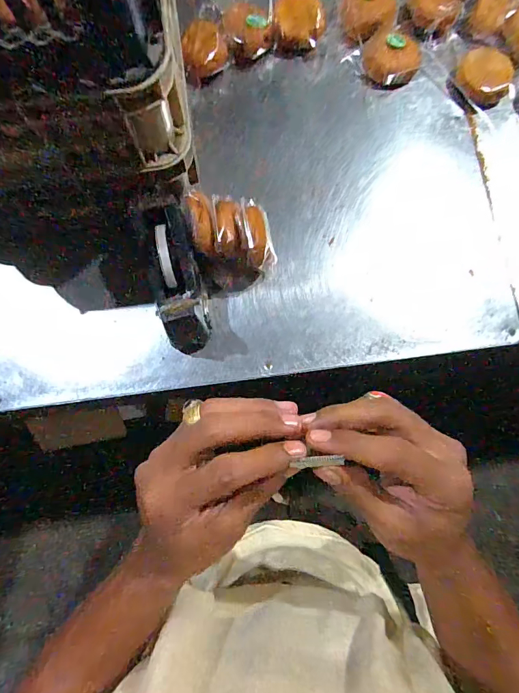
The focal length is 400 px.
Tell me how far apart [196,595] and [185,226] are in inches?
17.50

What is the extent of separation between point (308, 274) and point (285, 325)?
0.309ft

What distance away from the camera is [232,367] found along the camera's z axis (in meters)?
0.620

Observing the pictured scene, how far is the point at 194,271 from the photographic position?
1.878 feet

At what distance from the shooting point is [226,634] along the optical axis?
315 millimetres

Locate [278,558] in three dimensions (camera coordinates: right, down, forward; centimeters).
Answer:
(2.3, 26.0, 48.6)

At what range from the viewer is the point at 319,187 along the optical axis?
68.5 cm

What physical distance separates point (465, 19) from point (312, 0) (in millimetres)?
277

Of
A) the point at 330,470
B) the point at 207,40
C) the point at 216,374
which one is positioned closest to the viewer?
the point at 330,470

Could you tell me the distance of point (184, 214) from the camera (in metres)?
0.550

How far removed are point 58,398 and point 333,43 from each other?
0.754 metres

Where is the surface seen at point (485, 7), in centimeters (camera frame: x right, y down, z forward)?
(40.5, -60.6, 70.7)

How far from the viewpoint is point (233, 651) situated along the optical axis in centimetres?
29.5

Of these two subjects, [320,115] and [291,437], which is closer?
[291,437]

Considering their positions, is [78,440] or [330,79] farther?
[330,79]

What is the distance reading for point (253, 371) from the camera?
61.7 centimetres

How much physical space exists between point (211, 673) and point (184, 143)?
557 mm

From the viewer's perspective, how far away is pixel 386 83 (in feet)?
2.269

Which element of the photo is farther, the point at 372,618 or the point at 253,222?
the point at 253,222

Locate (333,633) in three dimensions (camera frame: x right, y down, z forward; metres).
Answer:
(0.061, 0.236, 0.326)

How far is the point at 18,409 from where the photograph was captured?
0.595 metres

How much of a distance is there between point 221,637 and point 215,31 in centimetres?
86.3

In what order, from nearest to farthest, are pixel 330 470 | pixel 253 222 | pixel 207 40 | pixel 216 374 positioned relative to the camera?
pixel 330 470 < pixel 253 222 < pixel 216 374 < pixel 207 40
